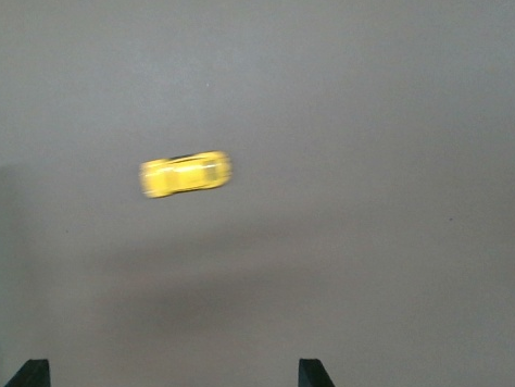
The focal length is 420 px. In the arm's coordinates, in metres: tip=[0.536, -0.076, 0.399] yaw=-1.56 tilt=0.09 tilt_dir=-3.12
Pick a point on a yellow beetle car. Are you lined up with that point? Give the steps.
Yellow beetle car: at (204, 170)
Spot straight below the gripper: (194, 199)
Offset right in the picture ≈ 0.015 m
Offset up in the picture ≈ 0.038 m
Picture right, in the arm's axes = (cos(yaw), sin(yaw)) = (cos(-1.56), sin(-1.56)) = (0.011, -1.000)
Picture up, in the arm's axes = (-sin(yaw), cos(yaw)) = (1.000, 0.011)
Move = offset right · picture right + offset up · picture up = 0.015 · (0.011, -1.000) + 0.038 · (1.000, 0.011) = (0.038, -0.015) m
Target = tip + move = (0.536, -0.076) + (0.038, -0.015) = (0.574, -0.091) m
Length of the move = √(0.038² + (-0.015)²) = 0.041 m
Lined up (within 0.02 m)? 0.041 ≥ 0.02, so no
